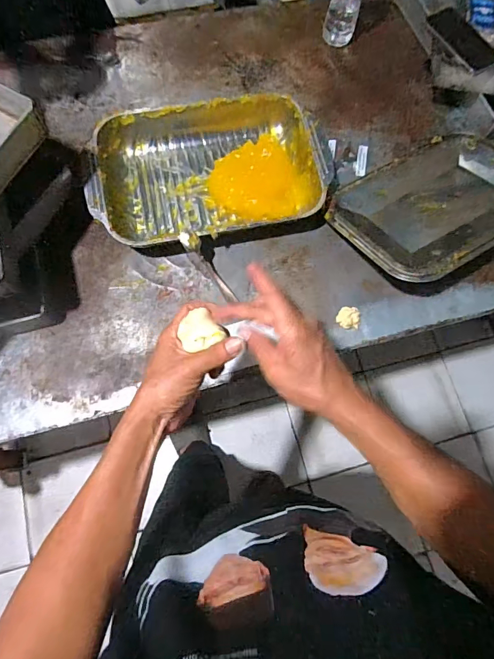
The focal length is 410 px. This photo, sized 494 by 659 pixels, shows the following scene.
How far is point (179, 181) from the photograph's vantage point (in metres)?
0.799

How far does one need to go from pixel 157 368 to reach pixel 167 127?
593 mm

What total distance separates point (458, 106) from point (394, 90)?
0.136m

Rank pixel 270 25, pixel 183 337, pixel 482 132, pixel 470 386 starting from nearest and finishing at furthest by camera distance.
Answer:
pixel 183 337
pixel 482 132
pixel 270 25
pixel 470 386

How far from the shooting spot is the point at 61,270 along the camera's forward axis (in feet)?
2.295

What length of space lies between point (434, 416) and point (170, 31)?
142.0 centimetres

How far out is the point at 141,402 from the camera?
1.330ft

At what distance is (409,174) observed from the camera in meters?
0.812

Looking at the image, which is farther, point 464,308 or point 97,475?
point 464,308

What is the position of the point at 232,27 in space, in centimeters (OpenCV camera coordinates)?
(-3.2, -68.8, 92.8)

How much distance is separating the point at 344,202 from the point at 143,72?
51.7cm

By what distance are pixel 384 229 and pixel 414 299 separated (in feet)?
0.459

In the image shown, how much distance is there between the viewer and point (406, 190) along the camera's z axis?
79.2cm

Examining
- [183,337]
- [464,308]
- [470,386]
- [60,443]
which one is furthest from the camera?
[470,386]

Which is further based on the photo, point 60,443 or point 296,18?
point 60,443

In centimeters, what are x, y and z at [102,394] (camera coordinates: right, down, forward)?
(-23.7, 10.7, 66.9)

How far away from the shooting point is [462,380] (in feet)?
5.439

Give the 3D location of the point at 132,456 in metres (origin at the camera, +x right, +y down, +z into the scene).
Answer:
(-0.111, 0.123, 0.395)

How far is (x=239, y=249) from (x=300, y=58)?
18.97 inches

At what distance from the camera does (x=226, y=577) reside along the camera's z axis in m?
0.314

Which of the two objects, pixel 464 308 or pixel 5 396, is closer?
pixel 5 396

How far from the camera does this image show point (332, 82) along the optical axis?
2.900 ft

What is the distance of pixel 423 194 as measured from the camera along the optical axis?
0.786 meters
